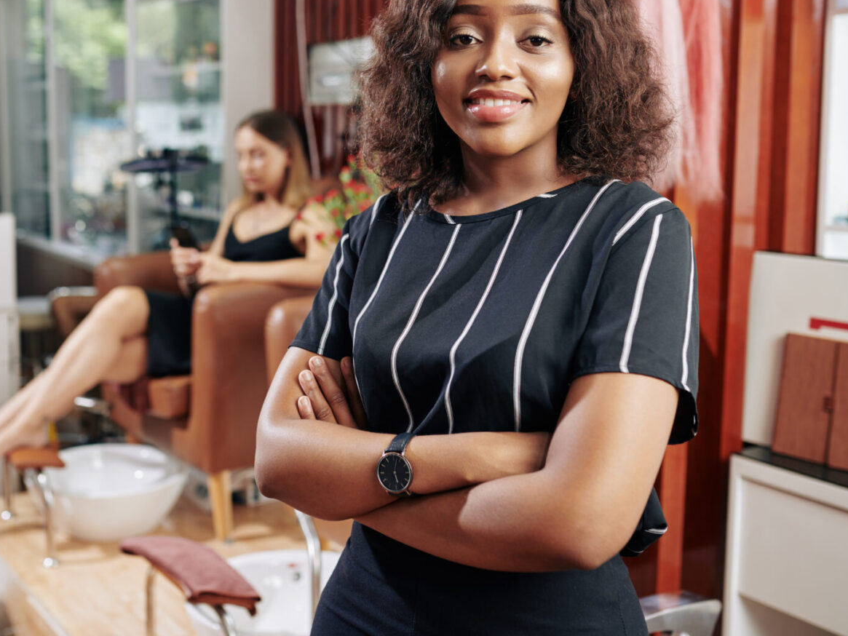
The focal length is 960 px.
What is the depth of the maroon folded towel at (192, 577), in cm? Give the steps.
Opposite edges: (146, 535), (252, 613)
Physical span ≈ 23.9 cm
Span in the image = √((252 − 146)² + (613 − 535)²) = 132 px
Distance from the camera = focal length × physical span ÷ span in the image = 960 × 23.9 ÷ 132 = 173.8 cm
